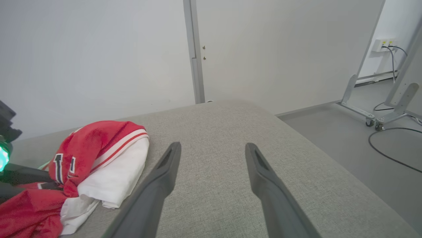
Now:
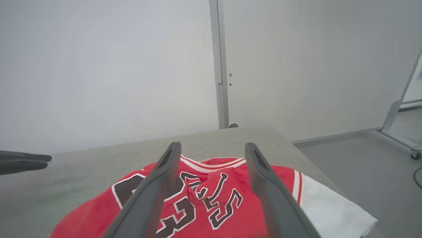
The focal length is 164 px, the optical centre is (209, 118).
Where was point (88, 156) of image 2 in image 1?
[46, 140]
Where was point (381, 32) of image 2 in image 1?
[343, 8]
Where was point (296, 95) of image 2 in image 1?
[268, 70]
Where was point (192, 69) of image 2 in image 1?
[163, 39]
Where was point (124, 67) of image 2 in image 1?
[82, 37]
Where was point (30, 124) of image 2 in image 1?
out of view
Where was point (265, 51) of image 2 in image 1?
[238, 22]
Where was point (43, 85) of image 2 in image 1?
out of view
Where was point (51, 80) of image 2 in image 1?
out of view
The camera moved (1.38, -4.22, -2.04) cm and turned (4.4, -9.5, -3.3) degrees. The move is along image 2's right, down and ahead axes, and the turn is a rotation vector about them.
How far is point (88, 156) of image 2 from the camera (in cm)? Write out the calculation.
In image 1: (46, 140)
Lens distortion: too large to triangulate
Depth ≈ 42.1 cm
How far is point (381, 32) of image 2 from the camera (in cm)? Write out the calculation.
In image 1: (343, 8)
Lens distortion: too large to triangulate
Depth ≈ 67.1 cm
